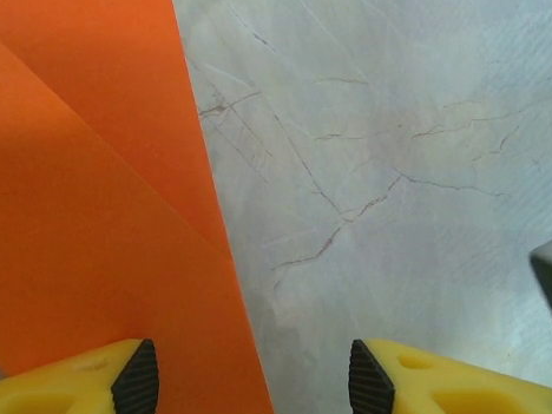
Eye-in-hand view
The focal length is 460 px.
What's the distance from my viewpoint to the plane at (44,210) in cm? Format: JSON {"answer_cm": 8.1}
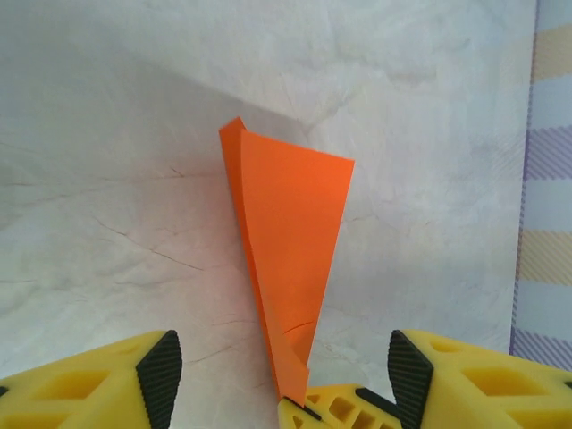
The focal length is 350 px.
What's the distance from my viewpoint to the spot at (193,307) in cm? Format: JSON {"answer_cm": 18.6}
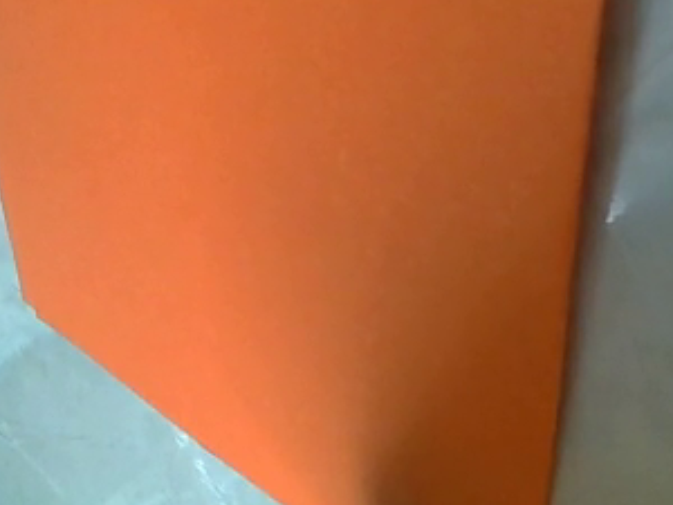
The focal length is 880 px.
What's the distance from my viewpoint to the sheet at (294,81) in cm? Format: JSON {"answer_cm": 7.8}
